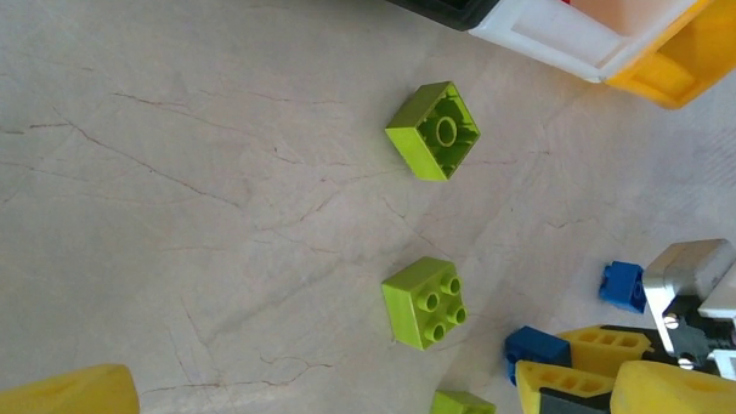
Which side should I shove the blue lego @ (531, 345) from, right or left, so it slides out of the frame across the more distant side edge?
right
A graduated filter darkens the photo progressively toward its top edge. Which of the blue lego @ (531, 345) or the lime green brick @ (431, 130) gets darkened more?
the lime green brick
